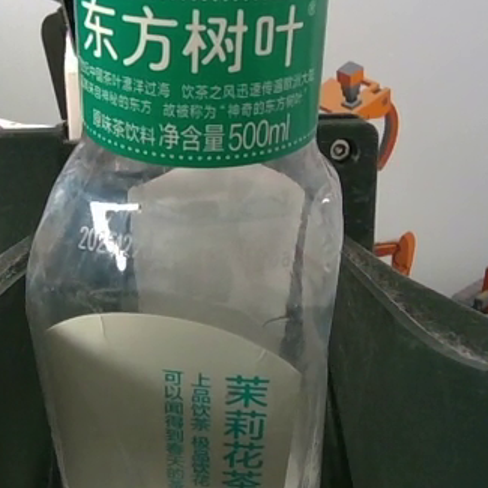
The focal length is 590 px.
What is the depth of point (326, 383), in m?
0.117
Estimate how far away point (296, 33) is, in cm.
9.2
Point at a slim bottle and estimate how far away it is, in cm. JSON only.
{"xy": [183, 271], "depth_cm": 9.2}
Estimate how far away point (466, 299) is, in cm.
87.7
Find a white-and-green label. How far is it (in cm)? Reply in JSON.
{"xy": [203, 69], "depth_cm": 8.8}
